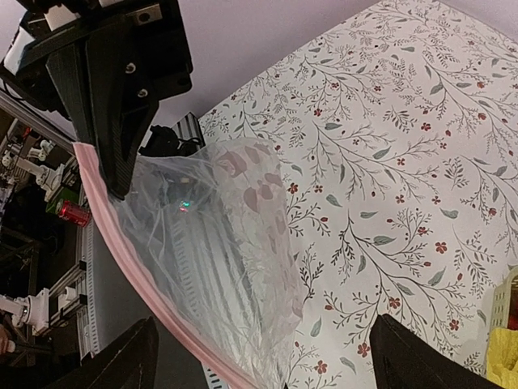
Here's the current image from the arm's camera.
Operator: How far is it from the fingertips to the green leaf at x=434, y=281?
Robot: 30.7 centimetres
